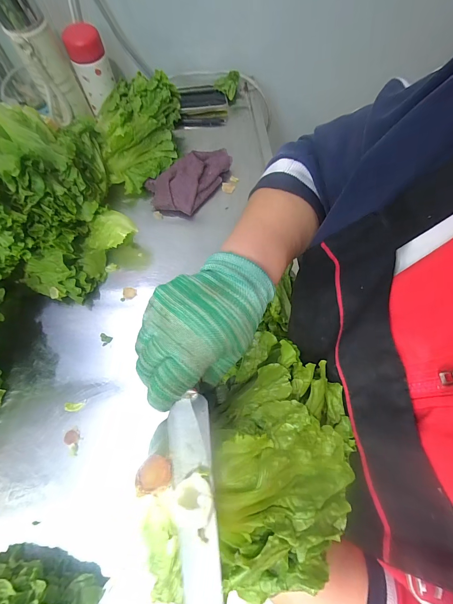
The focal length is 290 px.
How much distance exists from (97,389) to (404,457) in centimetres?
41.2

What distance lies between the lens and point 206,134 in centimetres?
69.4

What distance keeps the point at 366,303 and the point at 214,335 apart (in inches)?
4.96

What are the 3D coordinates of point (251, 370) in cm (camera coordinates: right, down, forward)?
(2.2, 6.2, 26.5)

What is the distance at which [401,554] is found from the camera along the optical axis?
18.7 centimetres

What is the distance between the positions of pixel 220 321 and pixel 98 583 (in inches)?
15.54

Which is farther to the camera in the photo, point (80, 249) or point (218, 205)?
point (218, 205)

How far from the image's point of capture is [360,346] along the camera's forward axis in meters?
0.225

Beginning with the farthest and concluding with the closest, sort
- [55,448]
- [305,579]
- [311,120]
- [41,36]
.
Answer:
[311,120] → [41,36] → [55,448] → [305,579]

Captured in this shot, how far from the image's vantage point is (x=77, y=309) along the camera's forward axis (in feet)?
1.665

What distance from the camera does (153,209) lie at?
0.571m

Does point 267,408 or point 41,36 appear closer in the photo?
point 267,408

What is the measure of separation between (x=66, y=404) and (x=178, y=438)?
342 mm

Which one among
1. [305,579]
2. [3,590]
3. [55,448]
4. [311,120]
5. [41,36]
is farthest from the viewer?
[311,120]

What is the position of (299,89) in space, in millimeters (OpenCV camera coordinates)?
(156, -457, 628)

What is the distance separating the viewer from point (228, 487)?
17.4cm

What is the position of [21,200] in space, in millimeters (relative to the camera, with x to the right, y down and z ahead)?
(-287, -142, 409)

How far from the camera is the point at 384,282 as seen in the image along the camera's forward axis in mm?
219

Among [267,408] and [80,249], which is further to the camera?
[80,249]

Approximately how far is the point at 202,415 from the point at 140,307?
345mm

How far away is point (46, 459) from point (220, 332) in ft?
1.296

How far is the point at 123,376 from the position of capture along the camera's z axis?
1.514 ft

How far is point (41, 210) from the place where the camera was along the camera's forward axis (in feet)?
1.413
